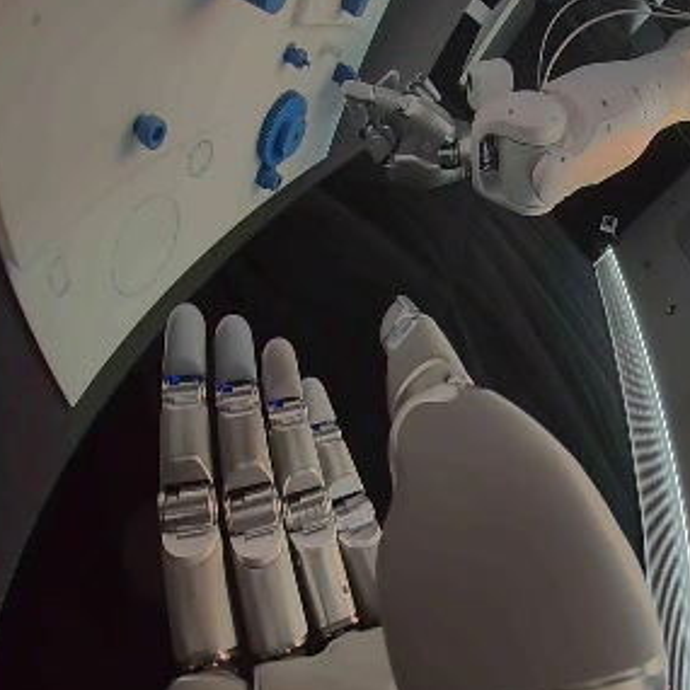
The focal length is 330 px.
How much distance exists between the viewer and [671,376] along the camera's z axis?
110.2 centimetres

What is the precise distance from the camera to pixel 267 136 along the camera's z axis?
0.906 ft

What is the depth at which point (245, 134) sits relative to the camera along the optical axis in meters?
0.26

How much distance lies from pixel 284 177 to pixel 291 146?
0.08 m

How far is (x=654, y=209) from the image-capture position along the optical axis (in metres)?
1.87

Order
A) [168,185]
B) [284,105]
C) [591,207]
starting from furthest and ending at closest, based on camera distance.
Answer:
1. [591,207]
2. [284,105]
3. [168,185]

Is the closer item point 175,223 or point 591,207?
point 175,223

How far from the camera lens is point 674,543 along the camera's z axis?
692 millimetres

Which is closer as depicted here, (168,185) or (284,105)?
(168,185)

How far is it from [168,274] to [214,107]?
0.11 meters

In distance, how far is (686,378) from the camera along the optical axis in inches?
39.62

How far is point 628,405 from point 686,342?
17.64 inches

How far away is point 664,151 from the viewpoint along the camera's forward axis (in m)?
1.74

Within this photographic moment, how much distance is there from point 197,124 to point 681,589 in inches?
60.12

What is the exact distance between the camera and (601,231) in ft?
7.51

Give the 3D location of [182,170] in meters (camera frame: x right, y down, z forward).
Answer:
(-0.115, -0.100, 0.213)

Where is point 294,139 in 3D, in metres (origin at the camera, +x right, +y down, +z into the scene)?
(-0.053, -0.157, 0.299)

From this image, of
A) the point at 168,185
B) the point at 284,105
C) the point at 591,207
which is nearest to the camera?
the point at 168,185

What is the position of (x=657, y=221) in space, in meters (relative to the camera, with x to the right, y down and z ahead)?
(2.349, -0.959, 1.767)

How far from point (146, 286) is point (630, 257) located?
293.8 centimetres

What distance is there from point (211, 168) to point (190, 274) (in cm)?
10.2

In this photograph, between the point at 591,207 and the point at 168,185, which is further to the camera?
the point at 591,207

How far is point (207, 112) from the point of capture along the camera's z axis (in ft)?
0.66
